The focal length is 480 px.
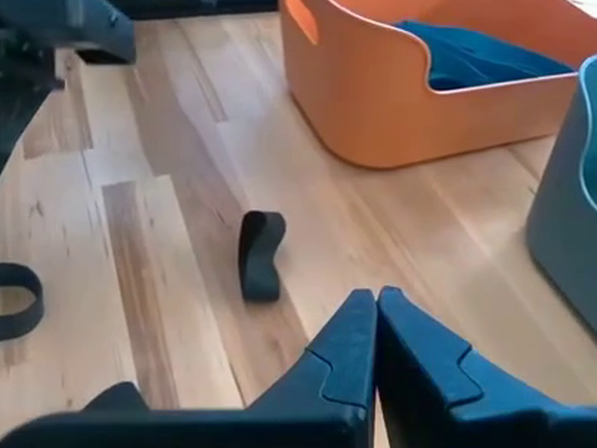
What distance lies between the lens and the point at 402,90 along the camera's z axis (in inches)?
11.36

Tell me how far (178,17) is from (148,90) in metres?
0.130

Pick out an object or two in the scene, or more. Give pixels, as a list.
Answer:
- small black band [260,253]

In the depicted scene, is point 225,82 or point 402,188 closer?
point 402,188

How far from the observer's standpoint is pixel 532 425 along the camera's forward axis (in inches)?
1.47

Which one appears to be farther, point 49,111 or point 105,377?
point 49,111

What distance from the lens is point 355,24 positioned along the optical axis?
26.4 cm

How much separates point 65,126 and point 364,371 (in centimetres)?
35.6

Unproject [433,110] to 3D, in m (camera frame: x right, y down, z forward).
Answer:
(0.088, -0.074, 0.307)

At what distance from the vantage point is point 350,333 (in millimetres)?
79

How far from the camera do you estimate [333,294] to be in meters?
0.281

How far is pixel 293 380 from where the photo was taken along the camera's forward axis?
6.5 cm

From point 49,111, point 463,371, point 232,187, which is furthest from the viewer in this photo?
point 49,111

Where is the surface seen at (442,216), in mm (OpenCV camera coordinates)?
(102, -5, 332)

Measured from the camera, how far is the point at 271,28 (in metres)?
0.489

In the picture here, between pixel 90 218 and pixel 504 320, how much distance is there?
259 millimetres

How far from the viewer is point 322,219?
320 mm

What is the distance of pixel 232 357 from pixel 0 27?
177 millimetres
